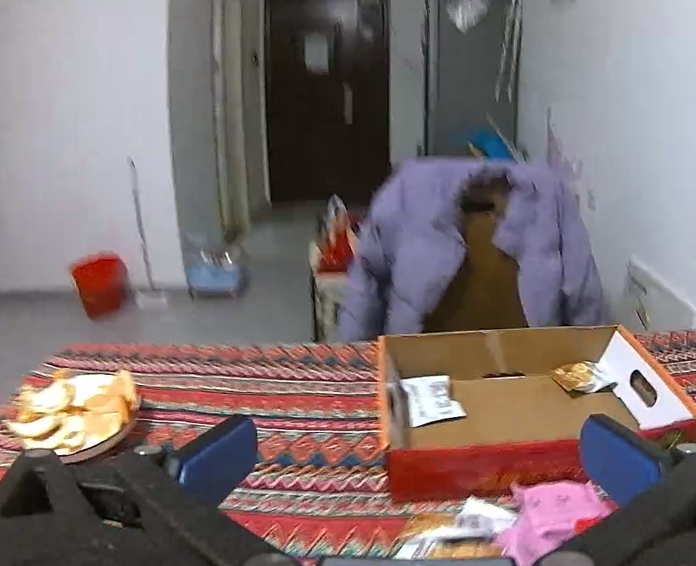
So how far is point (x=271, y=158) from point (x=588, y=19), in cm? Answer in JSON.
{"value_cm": 349.9}
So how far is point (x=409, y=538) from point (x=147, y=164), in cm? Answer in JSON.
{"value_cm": 266.4}
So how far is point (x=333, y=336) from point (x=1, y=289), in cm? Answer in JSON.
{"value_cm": 268.2}
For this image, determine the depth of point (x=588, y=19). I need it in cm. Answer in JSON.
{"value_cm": 169.3}
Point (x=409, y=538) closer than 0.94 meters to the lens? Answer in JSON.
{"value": true}
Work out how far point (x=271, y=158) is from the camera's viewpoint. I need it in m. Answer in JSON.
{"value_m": 4.761}
